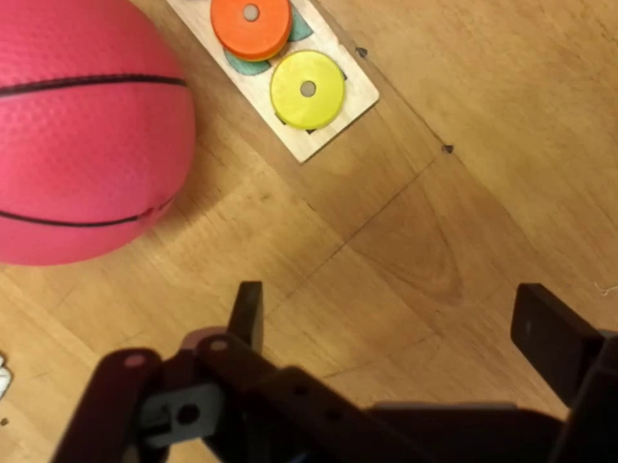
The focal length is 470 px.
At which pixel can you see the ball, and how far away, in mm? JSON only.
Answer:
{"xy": [35, 142], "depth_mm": 140}

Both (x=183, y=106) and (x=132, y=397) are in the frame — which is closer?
(x=132, y=397)

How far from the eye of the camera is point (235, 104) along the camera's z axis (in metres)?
0.25

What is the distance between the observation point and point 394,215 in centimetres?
26.0

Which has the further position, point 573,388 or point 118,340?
point 118,340

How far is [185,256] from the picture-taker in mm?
264

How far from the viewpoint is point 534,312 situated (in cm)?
14.7

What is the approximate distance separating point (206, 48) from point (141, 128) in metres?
0.09

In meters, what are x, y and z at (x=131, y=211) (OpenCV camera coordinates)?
(-0.065, -0.007, 0.171)

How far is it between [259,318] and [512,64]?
194mm

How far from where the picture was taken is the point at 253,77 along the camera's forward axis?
0.765 ft

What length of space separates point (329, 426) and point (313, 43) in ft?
0.64

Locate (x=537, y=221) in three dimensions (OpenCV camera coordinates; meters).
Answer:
(0.125, -0.005, 0.261)

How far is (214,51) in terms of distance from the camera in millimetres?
234

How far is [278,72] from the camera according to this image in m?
0.22

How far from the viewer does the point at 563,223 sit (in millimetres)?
262

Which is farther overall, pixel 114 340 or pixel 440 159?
pixel 114 340

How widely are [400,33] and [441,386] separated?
0.656 feet
